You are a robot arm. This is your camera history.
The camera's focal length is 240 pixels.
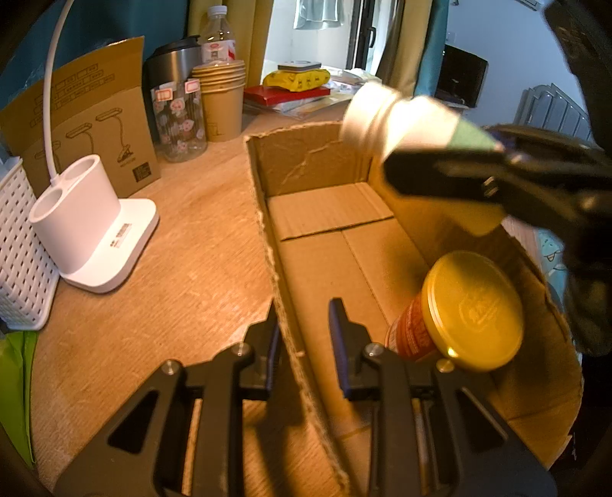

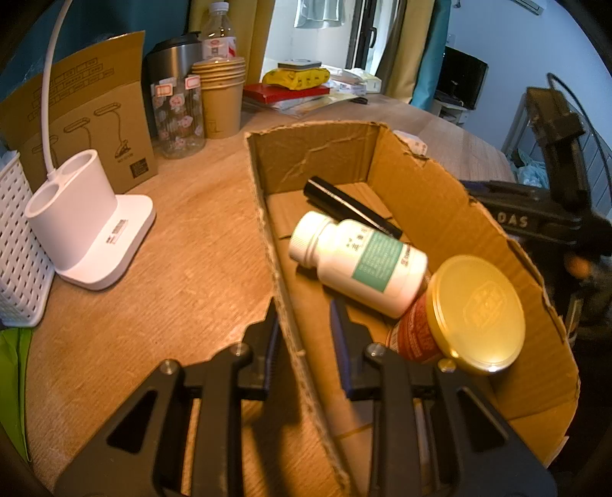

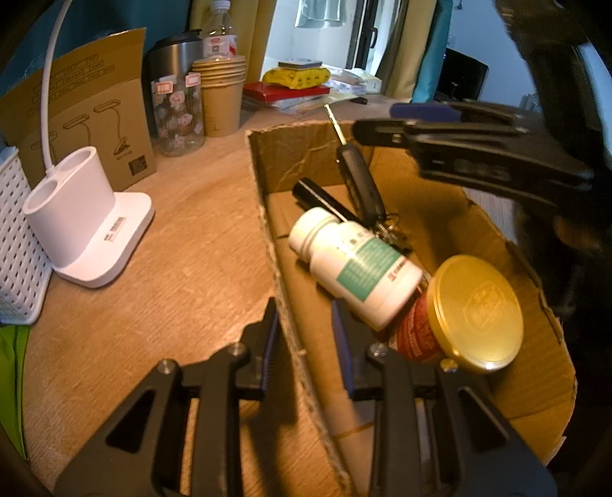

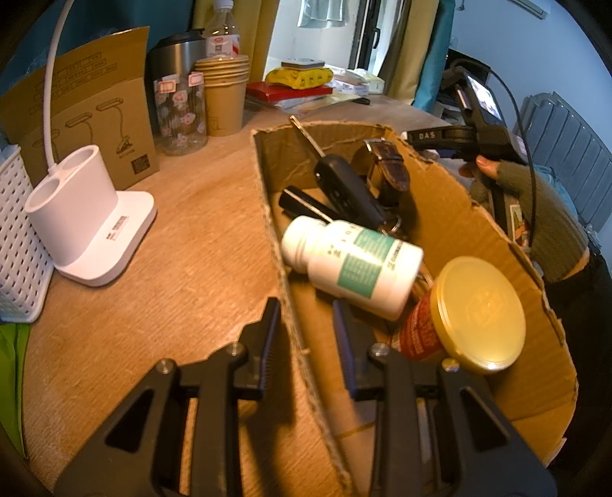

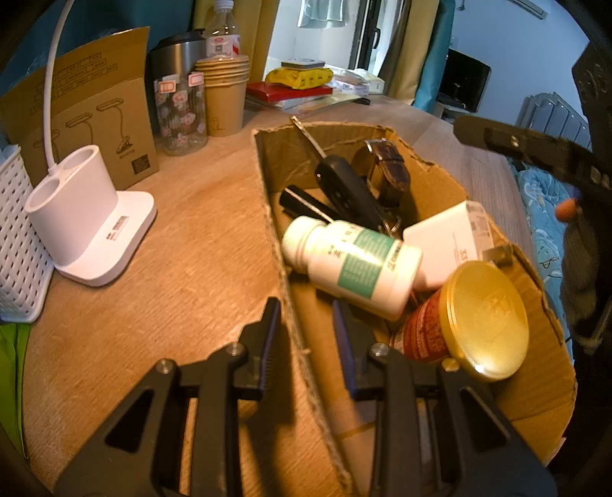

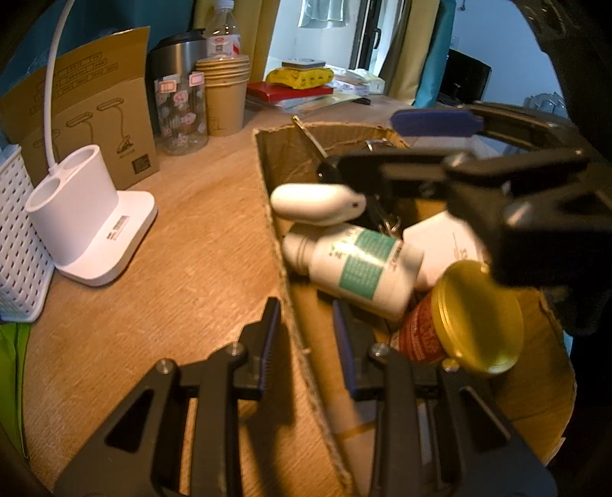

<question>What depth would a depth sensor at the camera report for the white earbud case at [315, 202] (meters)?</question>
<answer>Around 0.12 m</answer>
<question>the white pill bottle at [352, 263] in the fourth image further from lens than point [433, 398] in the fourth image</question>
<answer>Yes</answer>
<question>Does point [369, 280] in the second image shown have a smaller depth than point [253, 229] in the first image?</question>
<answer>Yes</answer>
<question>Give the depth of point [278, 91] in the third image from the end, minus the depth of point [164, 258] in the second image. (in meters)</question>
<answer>0.20 m</answer>
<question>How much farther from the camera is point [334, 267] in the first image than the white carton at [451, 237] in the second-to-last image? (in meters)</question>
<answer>0.05 m</answer>
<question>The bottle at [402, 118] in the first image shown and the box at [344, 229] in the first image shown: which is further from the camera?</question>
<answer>The box</answer>
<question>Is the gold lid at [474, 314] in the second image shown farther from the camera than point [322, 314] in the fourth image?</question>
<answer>No</answer>
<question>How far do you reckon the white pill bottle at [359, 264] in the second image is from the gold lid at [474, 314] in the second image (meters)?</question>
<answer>Around 0.06 m</answer>
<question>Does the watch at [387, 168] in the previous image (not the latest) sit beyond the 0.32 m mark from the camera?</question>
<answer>No</answer>
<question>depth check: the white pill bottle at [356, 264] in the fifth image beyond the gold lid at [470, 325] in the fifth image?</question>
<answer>Yes</answer>
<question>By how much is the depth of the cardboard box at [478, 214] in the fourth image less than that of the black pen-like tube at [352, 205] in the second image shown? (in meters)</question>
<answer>0.06 m</answer>
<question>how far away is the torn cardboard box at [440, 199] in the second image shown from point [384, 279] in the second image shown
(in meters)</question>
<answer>Around 0.08 m</answer>
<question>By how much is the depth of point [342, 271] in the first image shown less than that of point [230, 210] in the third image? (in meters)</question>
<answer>0.03 m</answer>
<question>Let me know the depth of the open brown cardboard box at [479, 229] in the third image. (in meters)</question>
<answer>Around 0.11 m</answer>
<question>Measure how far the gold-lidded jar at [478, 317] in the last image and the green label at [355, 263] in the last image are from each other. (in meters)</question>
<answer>Around 0.06 m</answer>
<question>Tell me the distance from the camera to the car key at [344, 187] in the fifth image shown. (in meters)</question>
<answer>Around 0.15 m</answer>
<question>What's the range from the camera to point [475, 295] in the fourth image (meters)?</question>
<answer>Around 0.08 m</answer>
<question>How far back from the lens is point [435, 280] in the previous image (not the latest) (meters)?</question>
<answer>Around 0.12 m</answer>
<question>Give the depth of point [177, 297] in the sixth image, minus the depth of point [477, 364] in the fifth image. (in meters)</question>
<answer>0.07 m</answer>
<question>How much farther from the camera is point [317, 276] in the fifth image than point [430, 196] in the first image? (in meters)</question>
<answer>0.06 m</answer>
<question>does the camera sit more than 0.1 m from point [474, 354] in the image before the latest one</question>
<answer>No</answer>
